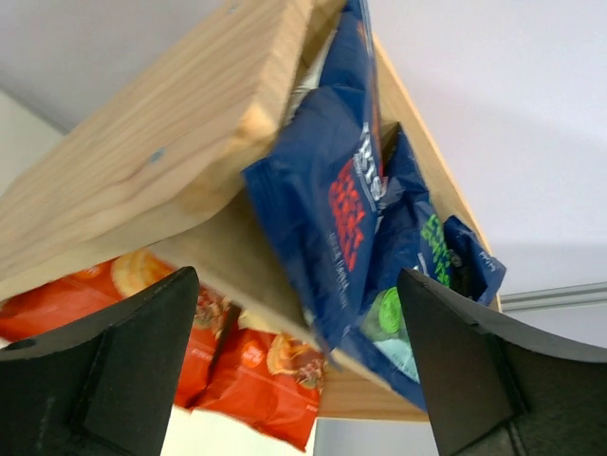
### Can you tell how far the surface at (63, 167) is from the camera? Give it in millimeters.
293 millimeters

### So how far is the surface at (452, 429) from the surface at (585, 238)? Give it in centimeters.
65.8 centimeters

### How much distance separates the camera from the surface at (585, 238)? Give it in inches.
23.8 inches

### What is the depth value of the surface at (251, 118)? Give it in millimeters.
125 millimeters

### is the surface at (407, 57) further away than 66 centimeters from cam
no

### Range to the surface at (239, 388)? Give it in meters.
0.371 meters

